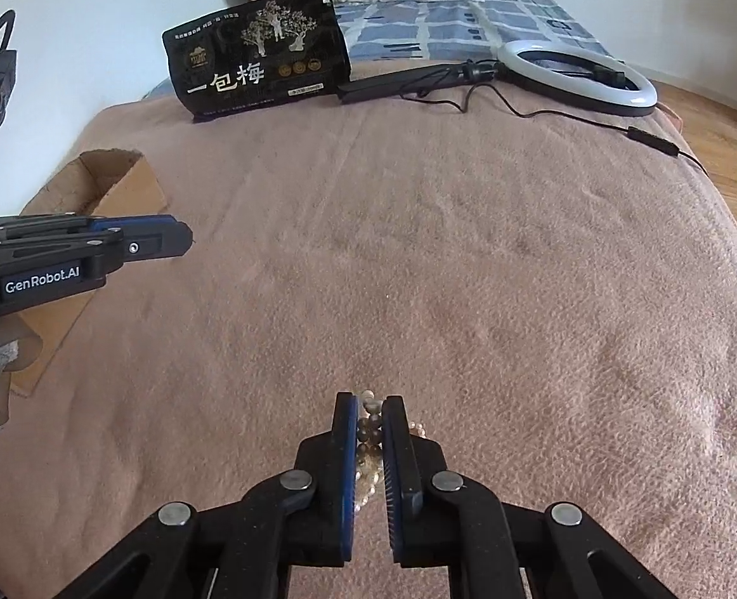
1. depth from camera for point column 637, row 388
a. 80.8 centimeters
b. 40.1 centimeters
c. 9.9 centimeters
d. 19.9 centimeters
d
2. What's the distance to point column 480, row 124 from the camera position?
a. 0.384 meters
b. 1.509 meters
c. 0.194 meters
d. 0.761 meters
a
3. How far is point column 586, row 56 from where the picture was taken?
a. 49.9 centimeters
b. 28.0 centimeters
a
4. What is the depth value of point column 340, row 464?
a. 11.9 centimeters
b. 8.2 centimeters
b
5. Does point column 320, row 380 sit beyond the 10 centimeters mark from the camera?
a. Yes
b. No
a
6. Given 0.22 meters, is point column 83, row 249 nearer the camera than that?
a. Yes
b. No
a
